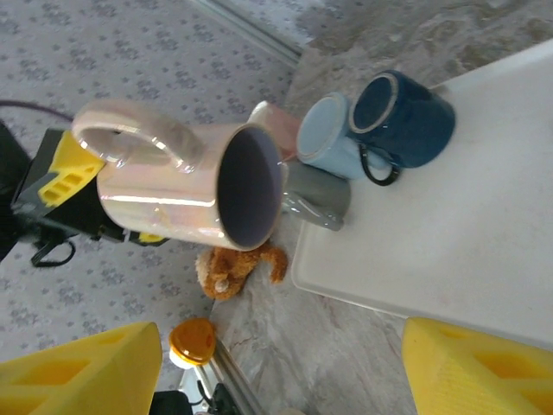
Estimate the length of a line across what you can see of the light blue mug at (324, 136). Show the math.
True size ~ 10.3 cm
Edge pixels: (317, 102), (333, 173)
Apparent size = sqrt((333 - 317)**2 + (173 - 102)**2) = 73 px
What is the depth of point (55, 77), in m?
0.65
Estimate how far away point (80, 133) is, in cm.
20.5
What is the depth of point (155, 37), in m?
0.72
